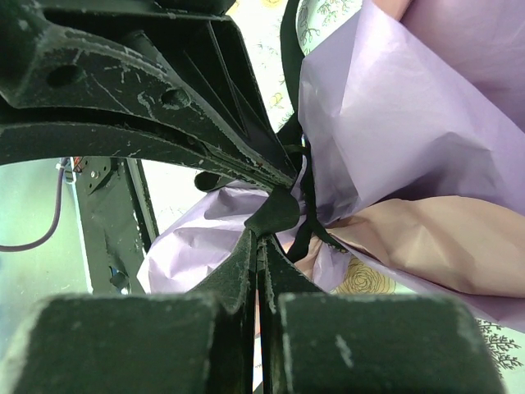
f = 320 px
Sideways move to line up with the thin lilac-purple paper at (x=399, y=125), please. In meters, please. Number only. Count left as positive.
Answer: -0.041
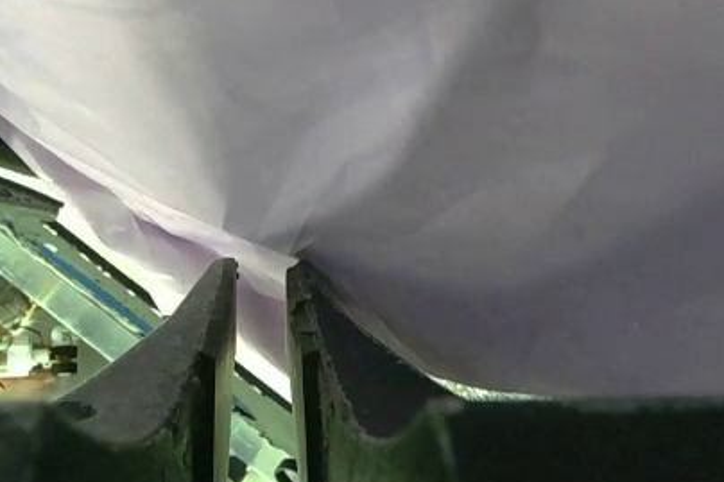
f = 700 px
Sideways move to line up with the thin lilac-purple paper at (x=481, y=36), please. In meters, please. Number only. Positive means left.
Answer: -0.027
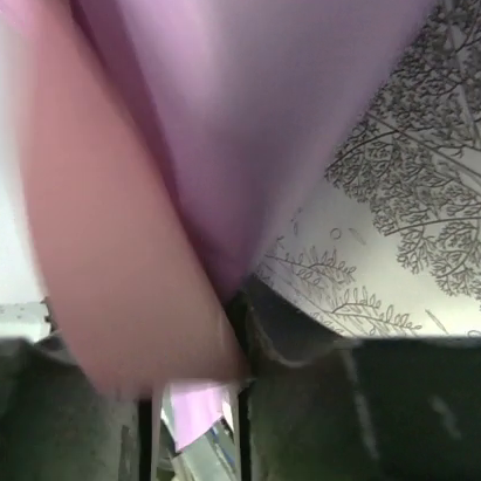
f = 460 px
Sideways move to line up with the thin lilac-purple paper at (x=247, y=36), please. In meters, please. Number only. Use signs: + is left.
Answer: -0.012
